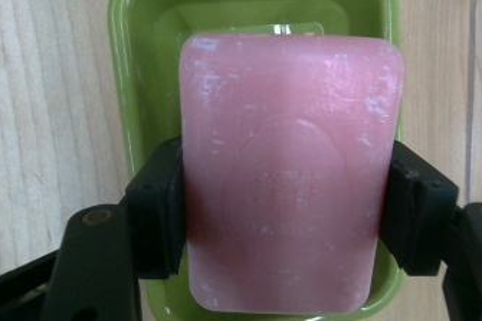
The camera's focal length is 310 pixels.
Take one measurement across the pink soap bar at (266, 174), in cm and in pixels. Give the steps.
Real size ≈ 4.7 cm
Opposite edges: (184, 174), (386, 174)
Size in the image = 386 - 184 = 202 px
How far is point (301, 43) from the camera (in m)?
0.06
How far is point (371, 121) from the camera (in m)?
0.07
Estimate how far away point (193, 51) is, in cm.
6.5
